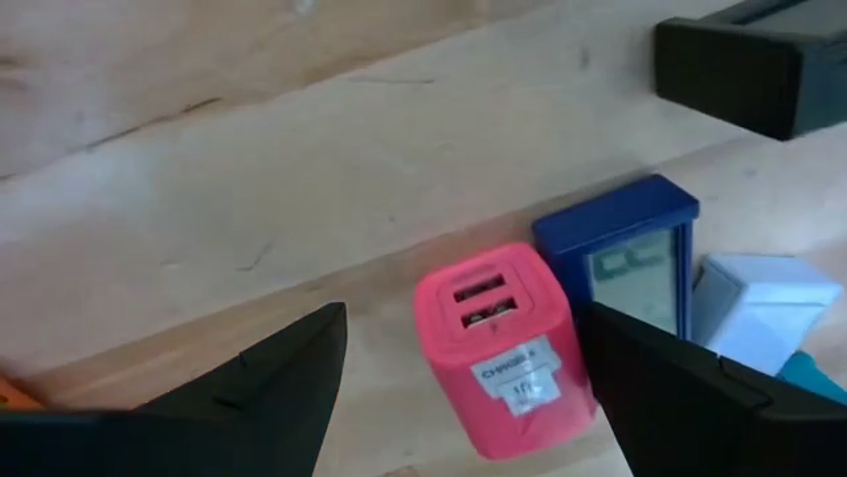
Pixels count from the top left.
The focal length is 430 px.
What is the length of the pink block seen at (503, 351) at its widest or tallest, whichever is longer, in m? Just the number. 0.05
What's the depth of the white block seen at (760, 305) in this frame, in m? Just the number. 0.11
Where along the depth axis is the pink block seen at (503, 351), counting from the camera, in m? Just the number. 0.08
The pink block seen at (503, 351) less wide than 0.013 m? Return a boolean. False
